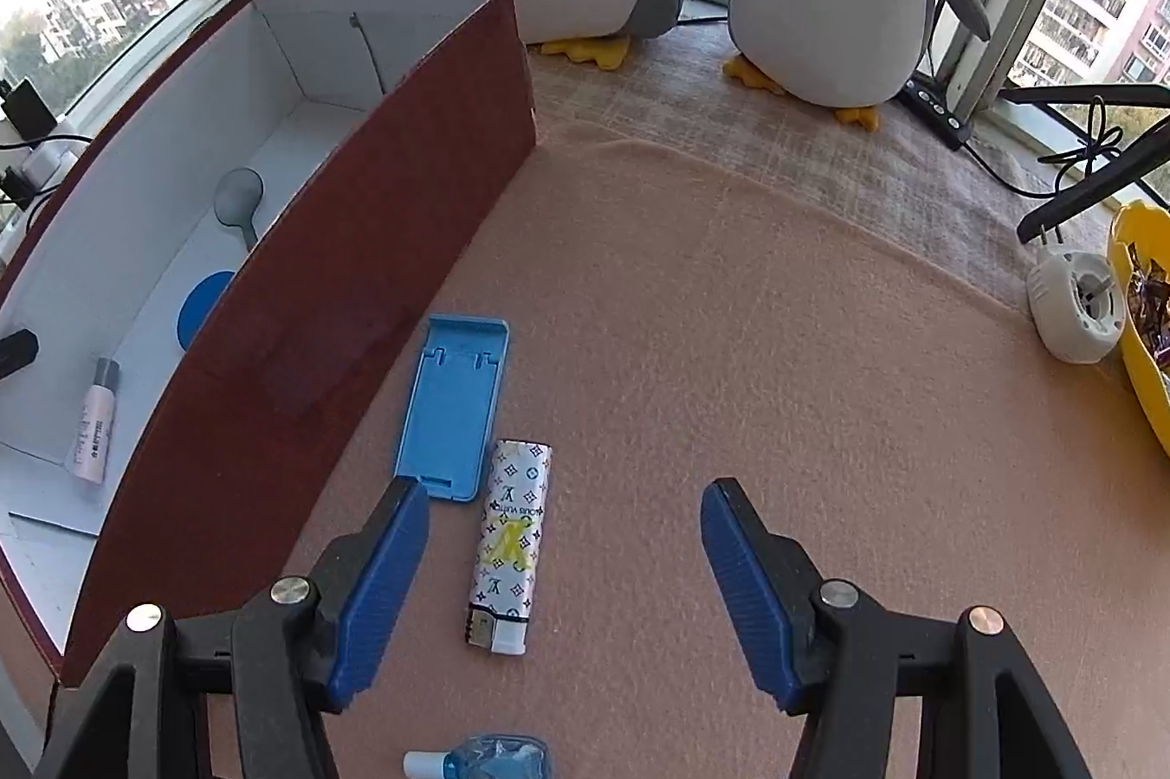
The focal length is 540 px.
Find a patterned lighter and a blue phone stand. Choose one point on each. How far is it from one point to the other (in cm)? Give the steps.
Patterned lighter: pixel (510, 547), depth ~ 18.6 cm
Blue phone stand: pixel (455, 408), depth ~ 21.7 cm
Offset across the image ~ 5.5 cm
Depth offset = 21.7 - 18.6 = 3.1 cm
Total distance = sqrt(offset across the image**2 + depth offset**2) = sqrt(5.5**2 + 3.1**2) = 6.3 cm
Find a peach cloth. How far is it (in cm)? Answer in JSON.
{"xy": [778, 353], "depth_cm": 22.1}
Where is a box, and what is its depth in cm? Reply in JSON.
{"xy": [352, 285], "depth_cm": 18.2}
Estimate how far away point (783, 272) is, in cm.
23.8
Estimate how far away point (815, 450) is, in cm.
20.2
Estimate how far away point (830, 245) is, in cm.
24.2
